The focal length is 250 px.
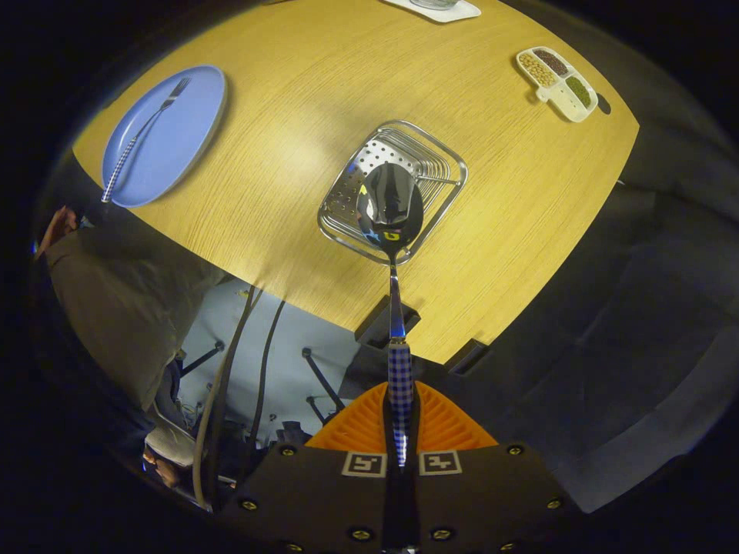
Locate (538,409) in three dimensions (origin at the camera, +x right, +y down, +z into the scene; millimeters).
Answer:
(502, 470, 540)

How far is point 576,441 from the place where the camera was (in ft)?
1.16

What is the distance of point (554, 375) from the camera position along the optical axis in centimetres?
56.3

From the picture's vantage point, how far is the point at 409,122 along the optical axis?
0.721 ft

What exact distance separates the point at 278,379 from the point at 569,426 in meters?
1.50

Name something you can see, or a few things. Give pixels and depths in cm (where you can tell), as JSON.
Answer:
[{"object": "divided snack dish", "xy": [560, 96]}, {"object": "pale blue floor", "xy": [290, 362], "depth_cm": 131.9}, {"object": "blue plate", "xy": [194, 115]}, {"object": "wooden table", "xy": [305, 92]}, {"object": "white mat", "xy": [441, 16]}, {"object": "wire cutlery holder", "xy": [444, 181]}]

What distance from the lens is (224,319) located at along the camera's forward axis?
3.804 feet

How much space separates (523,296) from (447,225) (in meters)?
0.21

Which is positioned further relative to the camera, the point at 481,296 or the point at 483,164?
the point at 481,296

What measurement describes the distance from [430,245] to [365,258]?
81mm

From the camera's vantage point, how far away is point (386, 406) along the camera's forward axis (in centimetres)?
10.6

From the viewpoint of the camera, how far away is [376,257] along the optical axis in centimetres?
29.3

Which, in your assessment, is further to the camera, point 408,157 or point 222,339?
point 222,339

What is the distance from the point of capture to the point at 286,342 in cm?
124.9

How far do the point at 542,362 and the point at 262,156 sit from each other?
84.2 cm

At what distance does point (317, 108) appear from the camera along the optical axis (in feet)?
0.66

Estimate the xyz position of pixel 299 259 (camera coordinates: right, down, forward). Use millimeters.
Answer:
(-81, -23, 283)
